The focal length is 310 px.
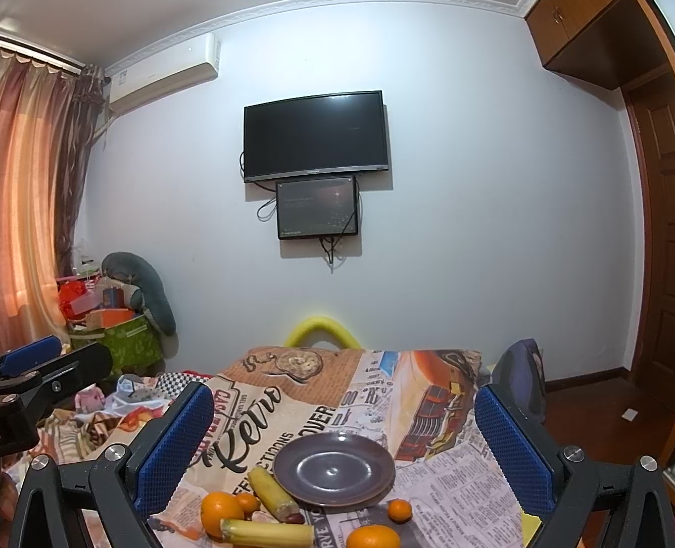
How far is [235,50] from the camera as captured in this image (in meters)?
1.51

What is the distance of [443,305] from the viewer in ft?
5.08

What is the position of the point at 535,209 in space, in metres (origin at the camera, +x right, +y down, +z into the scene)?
(1.076, -0.375, 1.443)

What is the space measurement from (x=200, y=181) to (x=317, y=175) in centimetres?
69.1

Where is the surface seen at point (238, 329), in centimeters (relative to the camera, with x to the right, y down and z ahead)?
(-55.4, 30.1, 167.0)

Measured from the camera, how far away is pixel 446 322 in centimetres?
155.5

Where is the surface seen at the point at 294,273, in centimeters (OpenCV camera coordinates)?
(-22.3, -0.4, 161.2)

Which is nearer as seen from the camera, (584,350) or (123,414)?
(123,414)

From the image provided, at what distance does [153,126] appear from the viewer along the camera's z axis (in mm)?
1615

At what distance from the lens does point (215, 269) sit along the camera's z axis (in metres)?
1.65

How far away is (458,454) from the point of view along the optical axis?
0.44 meters

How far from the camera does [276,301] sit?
1.63m

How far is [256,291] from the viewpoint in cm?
164.0

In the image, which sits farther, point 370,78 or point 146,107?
point 146,107

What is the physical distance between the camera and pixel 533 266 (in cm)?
147.5

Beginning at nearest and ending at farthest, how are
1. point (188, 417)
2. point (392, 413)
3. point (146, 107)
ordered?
point (188, 417) → point (392, 413) → point (146, 107)

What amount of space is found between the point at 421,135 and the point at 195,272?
1441 mm

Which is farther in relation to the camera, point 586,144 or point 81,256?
point 81,256

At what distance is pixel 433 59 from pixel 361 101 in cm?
54.2

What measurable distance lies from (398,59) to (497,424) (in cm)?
186.9

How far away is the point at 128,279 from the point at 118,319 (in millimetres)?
256

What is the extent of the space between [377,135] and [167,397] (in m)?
1.44

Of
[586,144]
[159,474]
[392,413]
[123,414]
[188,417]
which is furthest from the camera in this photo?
[586,144]
